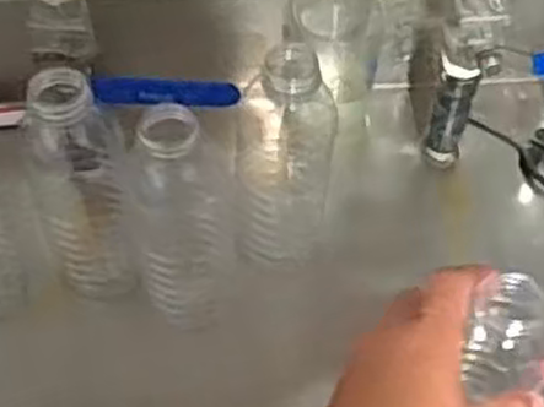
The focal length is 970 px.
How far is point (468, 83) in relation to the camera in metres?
0.633

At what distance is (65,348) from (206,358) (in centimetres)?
9.6

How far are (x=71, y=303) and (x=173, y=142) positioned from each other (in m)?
0.200

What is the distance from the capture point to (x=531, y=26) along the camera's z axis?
2.304ft

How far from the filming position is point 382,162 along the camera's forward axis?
70.2 cm

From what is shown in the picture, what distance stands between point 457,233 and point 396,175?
0.063 metres

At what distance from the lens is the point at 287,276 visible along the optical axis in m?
0.679

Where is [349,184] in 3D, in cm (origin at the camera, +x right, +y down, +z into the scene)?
(5.5, -1.3, 68.6)

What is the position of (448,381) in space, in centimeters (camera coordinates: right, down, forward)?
(7.6, 7.6, 41.0)

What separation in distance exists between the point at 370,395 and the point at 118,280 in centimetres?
26.3

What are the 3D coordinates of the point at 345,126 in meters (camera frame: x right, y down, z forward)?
(0.052, -0.054, 0.676)

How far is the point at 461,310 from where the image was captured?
43.7cm

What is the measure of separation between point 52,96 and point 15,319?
181 millimetres

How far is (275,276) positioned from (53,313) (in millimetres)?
151

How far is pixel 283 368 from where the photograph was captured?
26.82 inches

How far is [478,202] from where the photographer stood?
687 mm

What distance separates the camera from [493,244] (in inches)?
26.49

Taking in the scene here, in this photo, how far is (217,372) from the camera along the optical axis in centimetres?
67.7
